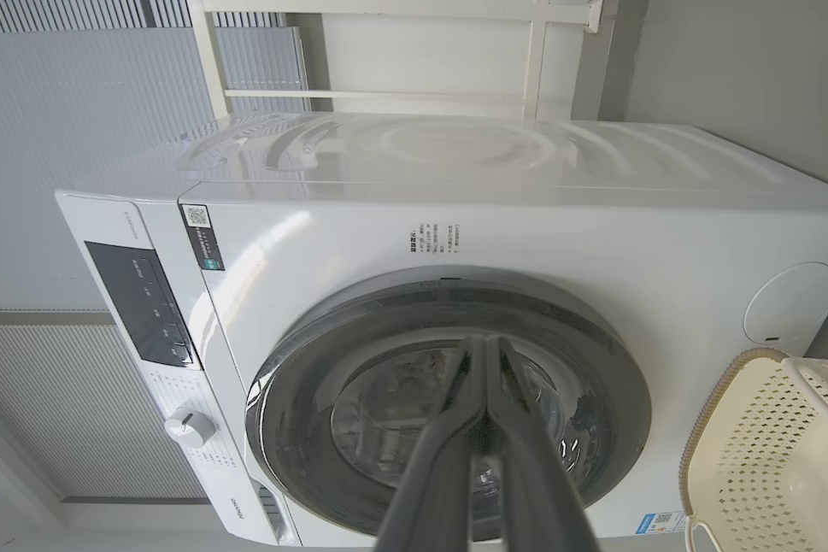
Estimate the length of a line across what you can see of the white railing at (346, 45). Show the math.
True size ≈ 83.1 cm
Edges: (197, 45), (543, 45)
Size in the image = 543 − 197 = 346 px
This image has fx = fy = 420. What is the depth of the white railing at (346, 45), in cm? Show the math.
Distance = focal length × true size ÷ size in the image = 420 × 83.1 ÷ 346 = 100.9 cm
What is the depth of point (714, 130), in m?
0.69
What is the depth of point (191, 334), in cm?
42.4
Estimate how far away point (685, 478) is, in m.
0.54
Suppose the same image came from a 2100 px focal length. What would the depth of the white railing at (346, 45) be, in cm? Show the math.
Distance = focal length × true size ÷ size in the image = 2100 × 83.1 ÷ 346 = 504.4 cm
